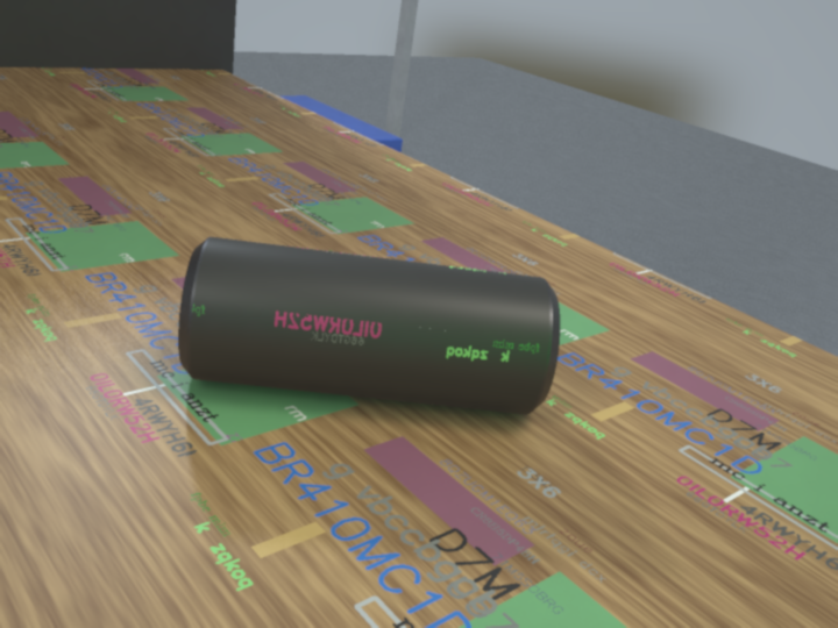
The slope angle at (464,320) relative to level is 50°.
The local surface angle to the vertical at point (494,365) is 7°.
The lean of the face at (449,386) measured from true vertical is 17°.
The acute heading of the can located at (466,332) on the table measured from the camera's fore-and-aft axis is 84°.
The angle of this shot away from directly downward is 65°.
